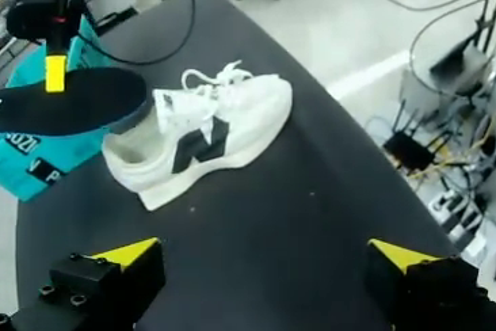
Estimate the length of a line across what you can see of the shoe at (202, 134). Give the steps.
Real span ≈ 12.3 cm
Opposite edges: (181, 90), (219, 169)
Span in the image = √((219 - 181)² + (169 - 90)²) = 88 px
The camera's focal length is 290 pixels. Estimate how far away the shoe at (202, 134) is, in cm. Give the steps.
Distance from the camera = focal length × real span / span in the image = 290 × 12.3 / 88 = 40.5 cm
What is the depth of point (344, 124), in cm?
41.4
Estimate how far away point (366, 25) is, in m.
1.851
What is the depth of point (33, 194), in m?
0.464
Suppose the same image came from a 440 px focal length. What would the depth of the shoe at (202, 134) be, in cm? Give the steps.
Distance from the camera = focal length × real span / span in the image = 440 × 12.3 / 88 = 61.5 cm
